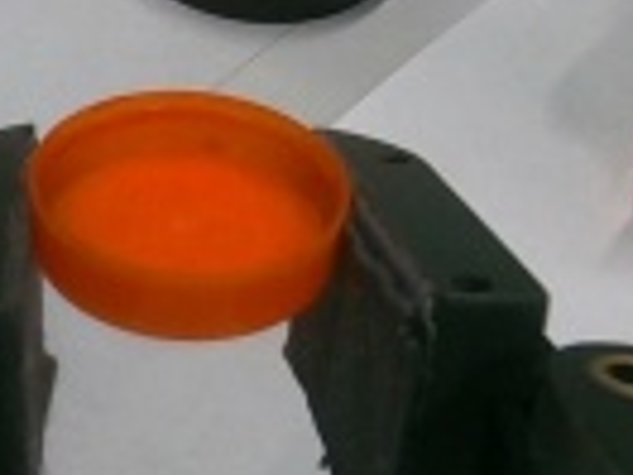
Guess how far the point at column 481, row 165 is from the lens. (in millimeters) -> approx. 230 mm
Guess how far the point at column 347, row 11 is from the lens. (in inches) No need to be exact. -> approx. 10 in
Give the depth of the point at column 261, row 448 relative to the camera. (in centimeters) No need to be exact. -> approx. 18 cm
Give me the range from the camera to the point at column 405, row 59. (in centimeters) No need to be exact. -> approx. 25 cm
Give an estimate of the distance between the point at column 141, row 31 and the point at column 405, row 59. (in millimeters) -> approx. 60 mm
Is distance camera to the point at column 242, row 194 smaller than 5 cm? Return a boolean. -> false
